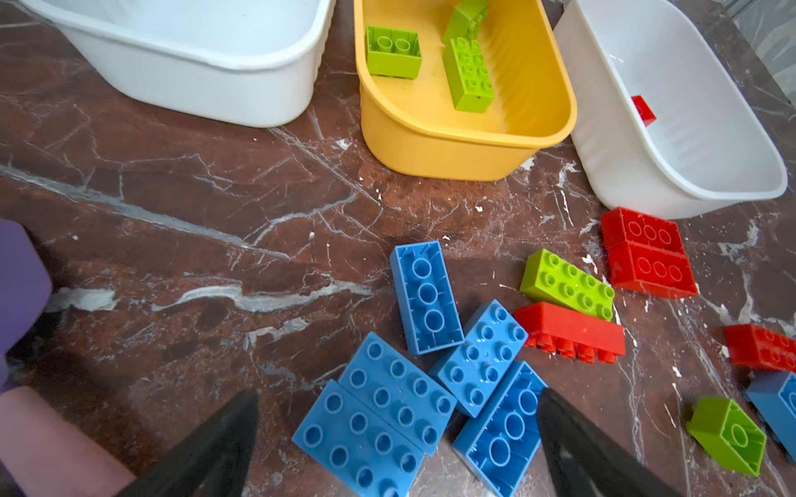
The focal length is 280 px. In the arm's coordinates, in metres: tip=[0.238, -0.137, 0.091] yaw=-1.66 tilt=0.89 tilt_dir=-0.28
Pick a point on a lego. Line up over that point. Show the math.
Lego: pixel (471, 370)
Spot straight below the gripper: (366, 396)
Error right in the image ≈ 0.064 m
Error up in the image ≈ 0.012 m
Image right, in the arm's axes = (cos(yaw), sin(yaw)) = (cos(-1.66), sin(-1.66)) = (-0.089, -0.996)
Image up, in the arm's axes = (-sin(yaw), cos(yaw)) = (0.996, -0.089)
Move = error right × image right + error up × image up = 0.064 × (-0.089, -0.996) + 0.012 × (0.996, -0.089) = (0.006, -0.065) m
Goal = tip + move = (0.238, -0.137) + (0.006, -0.065) = (0.244, -0.202) m
Distance to move = √(0.006² + (-0.065)²) = 0.065 m
Lined up before the move (within 0.02 m)? 0.065 ≥ 0.02, so no
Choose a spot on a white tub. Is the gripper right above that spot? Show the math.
White tub: pixel (692, 164)
Spot straight below the gripper: (366, 396)
Error right in the image ≈ 0.352 m
Error up in the image ≈ 0.204 m
Image right, in the arm's axes = (cos(yaw), sin(yaw)) = (cos(-1.66), sin(-1.66)) = (-0.089, -0.996)
Image up, in the arm's axes = (-sin(yaw), cos(yaw)) = (0.996, -0.089)
Move = error right × image right + error up × image up = 0.352 × (-0.089, -0.996) + 0.204 × (0.996, -0.089) = (0.172, -0.369) m
Goal = tip + move = (0.238, -0.137) + (0.172, -0.369) = (0.410, -0.506) m
Distance to move = √(0.172² + (-0.369)²) = 0.407 m
Lined up (within 0.02 m)? 0.407 ≥ 0.02, so no
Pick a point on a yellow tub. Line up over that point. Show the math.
Yellow tub: pixel (429, 140)
Spot straight below the gripper: (366, 396)
Error right in the image ≈ 0.031 m
Error up in the image ≈ 0.139 m
Image right, in the arm's axes = (cos(yaw), sin(yaw)) = (cos(-1.66), sin(-1.66)) = (-0.089, -0.996)
Image up, in the arm's axes = (-sin(yaw), cos(yaw)) = (0.996, -0.089)
Move = error right × image right + error up × image up = 0.031 × (-0.089, -0.996) + 0.139 × (0.996, -0.089) = (0.136, -0.043) m
Goal = tip + move = (0.238, -0.137) + (0.136, -0.043) = (0.374, -0.180) m
Distance to move = √(0.136² + (-0.043)²) = 0.143 m
Lined up before the move (within 0.02 m)? 0.143 ≥ 0.02, so no
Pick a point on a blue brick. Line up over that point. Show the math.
Blue brick: pixel (429, 316)
Spot straight below the gripper: (366, 396)
Error right in the image ≈ 0.039 m
Error up in the image ≈ 0.042 m
Image right, in the arm's axes = (cos(yaw), sin(yaw)) = (cos(-1.66), sin(-1.66)) = (-0.089, -0.996)
Image up, in the arm's axes = (-sin(yaw), cos(yaw)) = (0.996, -0.089)
Move = error right × image right + error up × image up = 0.039 × (-0.089, -0.996) + 0.042 × (0.996, -0.089) = (0.038, -0.043) m
Goal = tip + move = (0.238, -0.137) + (0.038, -0.043) = (0.276, -0.180) m
Distance to move = √(0.038² + (-0.043)²) = 0.057 m
Lined up before the move (within 0.02 m)? 0.057 ≥ 0.02, so no
